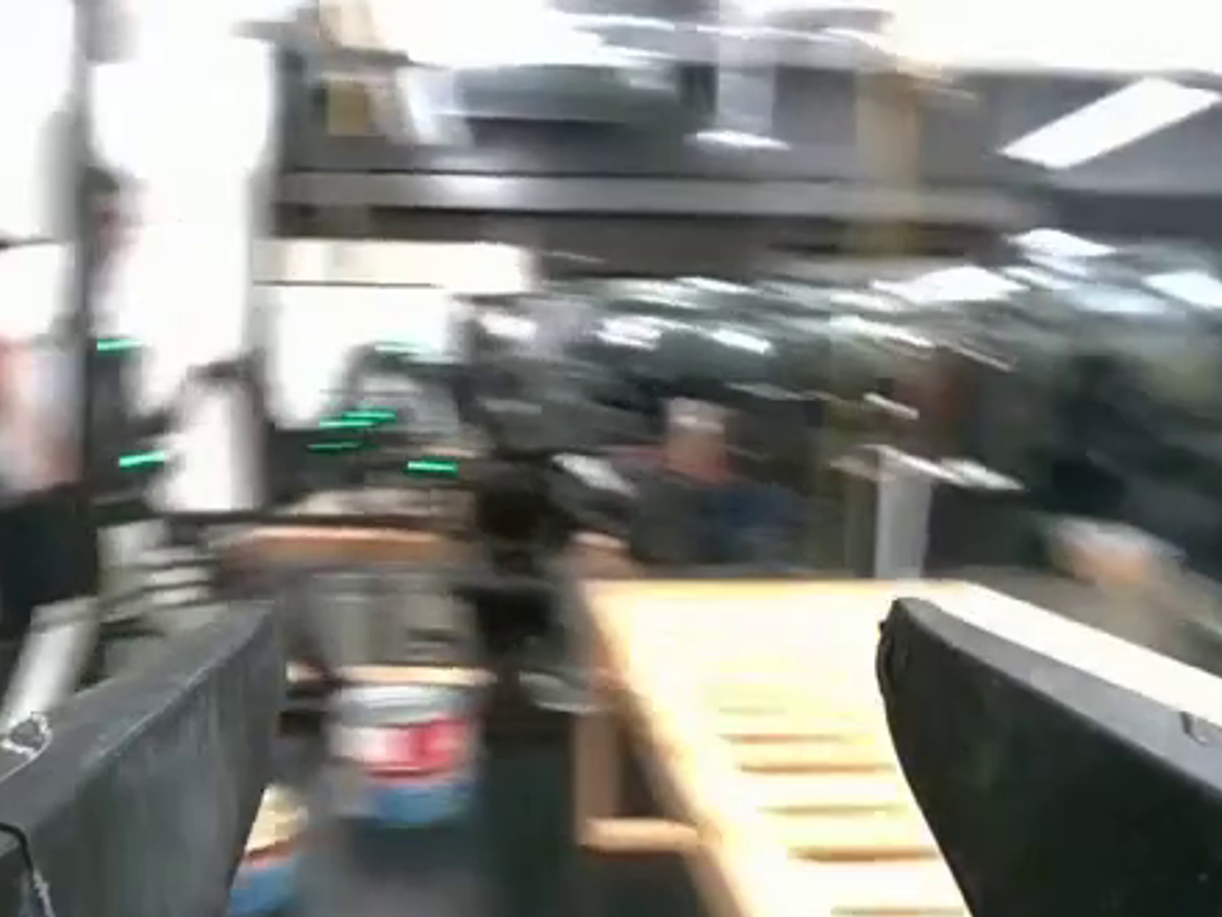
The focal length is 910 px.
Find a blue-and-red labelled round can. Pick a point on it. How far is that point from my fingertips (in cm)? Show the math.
Where the fingertips would meet: at (600, 649), depth: about 10.9 cm
Blue-and-red labelled round can: at (404, 740), depth: about 58.4 cm
Forward = object depth - fingertip depth = 58.4 - 10.9 = 47.5 cm
Right of the fingertips: about -8.1 cm
Down from the fingertips: about 14.0 cm
Straight-line distance = sqrt(forward^2 + right^2 + down^2) = sqrt(47.5^2 + (-8.1)^2 + 14.0^2) = 50.2 cm
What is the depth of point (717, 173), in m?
3.548
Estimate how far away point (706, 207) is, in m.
3.558
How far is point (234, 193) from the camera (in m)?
2.842
